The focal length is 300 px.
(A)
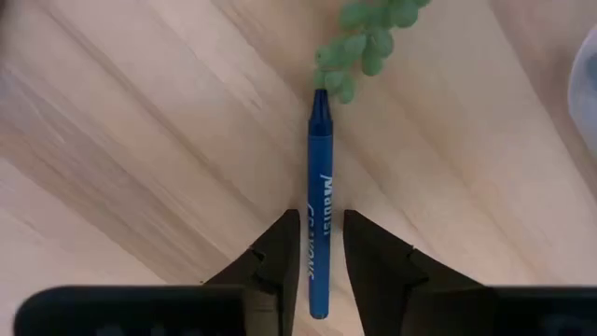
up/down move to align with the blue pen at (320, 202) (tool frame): up by 0.012 metres
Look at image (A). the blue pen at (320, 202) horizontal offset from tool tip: left by 0.003 metres
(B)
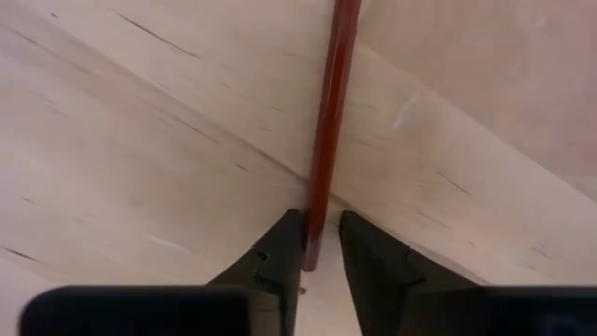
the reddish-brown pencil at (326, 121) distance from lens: 0.080 metres
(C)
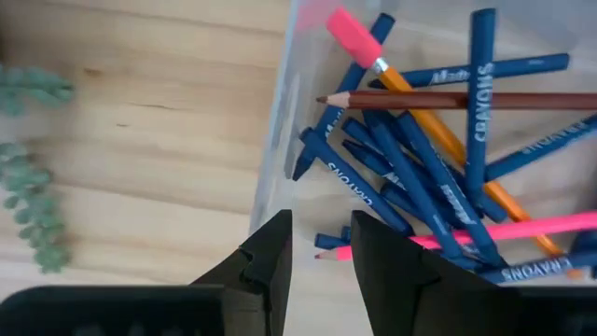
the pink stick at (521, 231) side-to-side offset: right by 0.100 metres
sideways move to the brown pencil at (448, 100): right by 0.054 metres
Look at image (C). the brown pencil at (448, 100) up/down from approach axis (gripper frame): up by 0.038 metres
